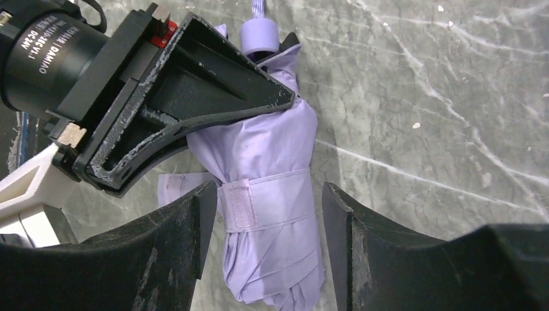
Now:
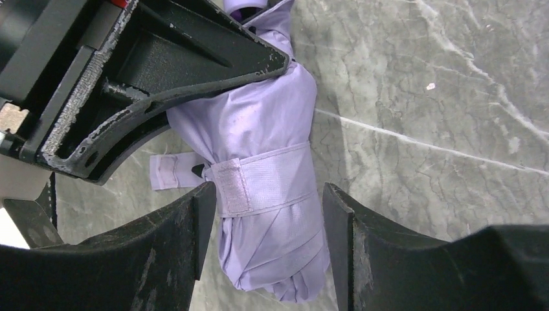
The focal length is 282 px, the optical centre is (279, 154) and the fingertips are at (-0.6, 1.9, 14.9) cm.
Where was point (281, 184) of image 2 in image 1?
[284, 203]
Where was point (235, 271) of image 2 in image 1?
[238, 283]
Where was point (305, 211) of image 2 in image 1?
[305, 229]
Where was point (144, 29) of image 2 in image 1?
[176, 66]
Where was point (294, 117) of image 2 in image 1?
[298, 145]
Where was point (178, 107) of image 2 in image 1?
[197, 132]
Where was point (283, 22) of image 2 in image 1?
[290, 63]
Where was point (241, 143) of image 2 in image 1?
[251, 166]
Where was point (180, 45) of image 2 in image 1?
[205, 80]
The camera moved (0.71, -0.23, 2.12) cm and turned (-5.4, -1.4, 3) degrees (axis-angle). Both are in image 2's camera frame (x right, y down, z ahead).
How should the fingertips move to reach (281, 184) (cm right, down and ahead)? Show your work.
Same point in image 1: (284, 203)
Lens distortion: small
With the camera's turn undone = (284, 203) rotated by (5.4, 1.4, -3) degrees = (293, 176)
Shift in x = 293 - 281 = 12 px
Pixels from centre = 293 - 279 = 14 px
Depth = (focal length * move right - pixels from centre * move ahead) / shift = (282 * 0.71 - 14 * 2.12) / 12 = (200.22 - 29.68) / 12 = 170.54 / 12 = 14.2 cm
Right of the camera = (x - centre x) * depth / focal length = (281 - 279) * 14.2 / 282 = 0.1 cm
Down from the camera = (y - centre y) * depth / focal length = (184 - 154) * 14.2 / 282 = 1.5 cm
Offset = (right, down, depth) - fingertips = (0.1, 1.5, 14.2) - (-0.6, 1.9, 14.9) = (0.7, -0.4, -0.7) cm
Between the fingers? yes
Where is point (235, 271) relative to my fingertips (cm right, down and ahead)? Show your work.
Same point in image 1: (238, 283)
Lens distortion: small
With the camera's turn undone = (238, 283) rotated by (5.4, 1.4, -3) degrees = (252, 253)
Shift in y = 253 - 271 = -18 px
Pixels from centre = 253 - 154 = 99 px
Depth = (focal length * move down - pixels from centre * move ahead) / shift = (282 * (-0.23) - 99 * 2.12) / (-18) = (-64.86 - 209.88) / (-18) = -274.74 / (-18) = 15.3 cm
Right of the camera = (x - centre x) * depth / focal length = (235 - 279) * 15.3 / 282 = -2.4 cm
Down from the camera = (y - centre y) * depth / focal length = (271 - 154) * 15.3 / 282 = 6.3 cm
Offset = (right, down, depth) - fingertips = (-2.4, 6.3, 15.3) - (-0.6, 1.9, 14.9) = (-1.8, 4.4, 0.4) cm
Between the fingers? no
